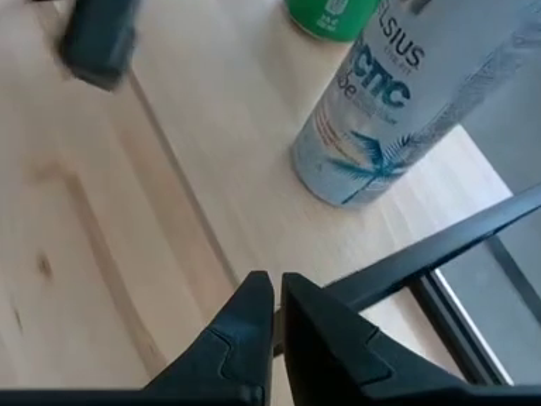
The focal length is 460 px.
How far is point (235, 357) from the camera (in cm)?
6.5
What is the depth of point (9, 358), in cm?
30.3
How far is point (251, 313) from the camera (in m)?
0.080
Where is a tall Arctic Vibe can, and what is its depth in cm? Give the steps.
Pixel: (431, 58)
Endpoints: (382, 1), (476, 104)
Span in pixels = √((476 - 382)² + (104 - 1)²) = 139 px
Actual span ≈ 5.0 cm
Distance from the camera = focal length × actual span / span in pixels = 460 × 5.0 / 139 = 16.5 cm
